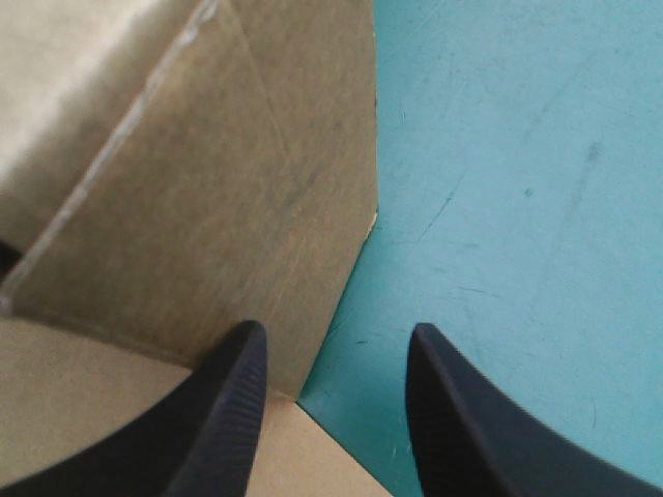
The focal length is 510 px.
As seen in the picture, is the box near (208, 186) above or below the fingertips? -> The box near (208, 186) appears above the fingertips in the picture.
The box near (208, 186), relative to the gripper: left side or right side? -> It's left for the box near (208, 186).
